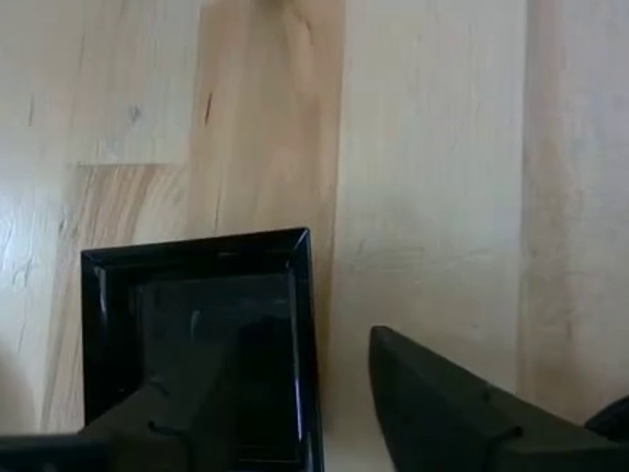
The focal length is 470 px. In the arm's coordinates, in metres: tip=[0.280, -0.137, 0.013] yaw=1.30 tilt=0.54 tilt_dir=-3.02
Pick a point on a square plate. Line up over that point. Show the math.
Square plate: pixel (197, 359)
Spot straight below the gripper: (312, 344)
Gap right in the picture ≈ -0.016 m
Gap up in the picture ≈ -0.001 m
Picture right, in the arm's axes = (cos(yaw), sin(yaw)) = (cos(1.30), sin(1.30)) = (0.267, 0.964)
Picture up, in the arm's axes = (-sin(yaw), cos(yaw)) = (-0.964, 0.267)
Move = gap right * picture right + gap up * picture up = -0.016 * (0.267, 0.964) + (-0.001) * (-0.964, 0.267) = (-0.003, -0.016) m
Target = tip + move = (0.280, -0.137) + (-0.003, -0.016) = (0.277, -0.153) m
Length of the move = sqrt((-0.003)^2 + (-0.016)^2) = 0.016 m
Already lined up (within 0.02 m)? 0.016 < 0.02, so yes
